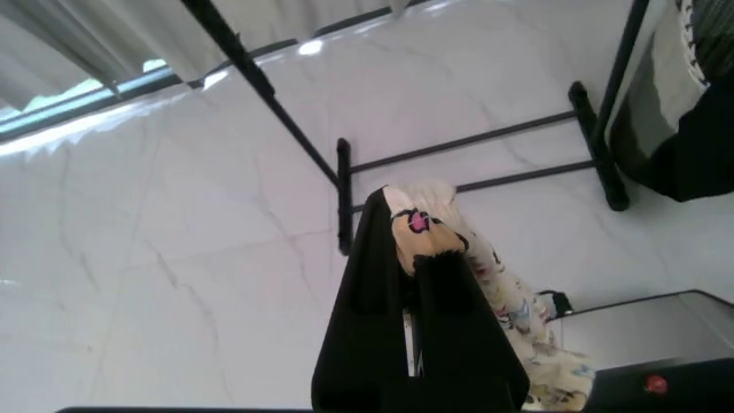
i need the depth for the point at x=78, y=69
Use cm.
approx. 150.4 centimeters

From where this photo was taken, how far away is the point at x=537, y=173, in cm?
approx. 100.2 centimeters

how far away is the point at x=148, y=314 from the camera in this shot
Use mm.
approx. 1189 millimeters

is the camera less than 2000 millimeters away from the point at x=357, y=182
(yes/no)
yes

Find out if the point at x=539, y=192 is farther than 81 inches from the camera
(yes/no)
no

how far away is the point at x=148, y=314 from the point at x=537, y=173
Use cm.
approx. 125.9 centimeters

